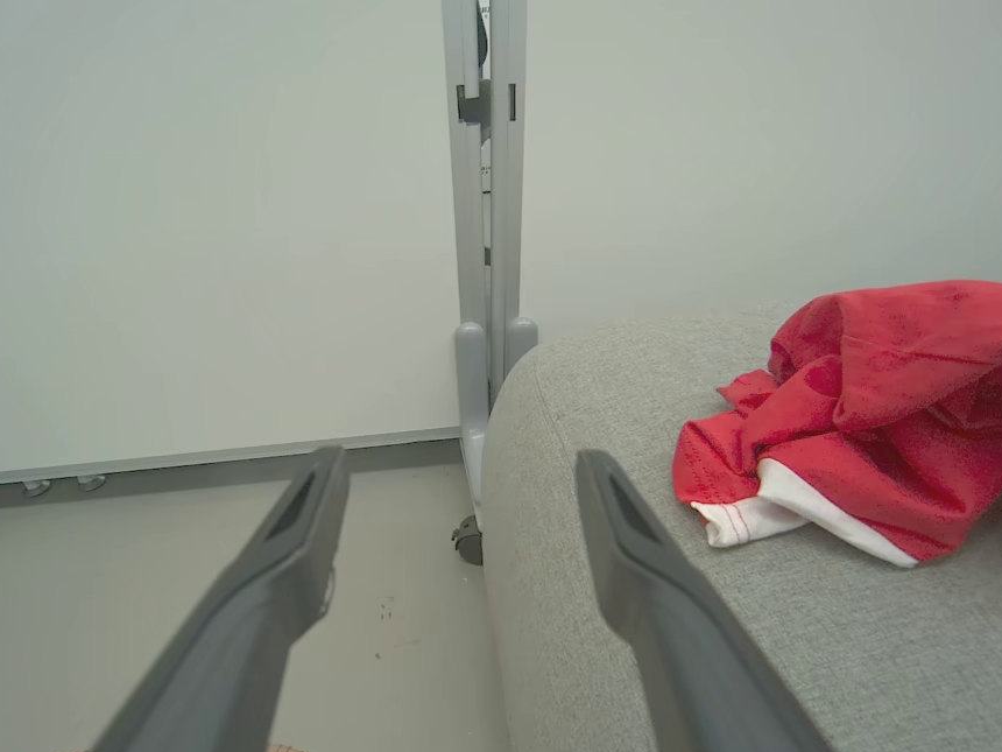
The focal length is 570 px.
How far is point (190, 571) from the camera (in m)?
0.72
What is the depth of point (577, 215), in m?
0.67
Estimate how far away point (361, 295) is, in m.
0.70
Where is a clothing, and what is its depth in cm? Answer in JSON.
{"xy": [939, 392], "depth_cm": 20.3}
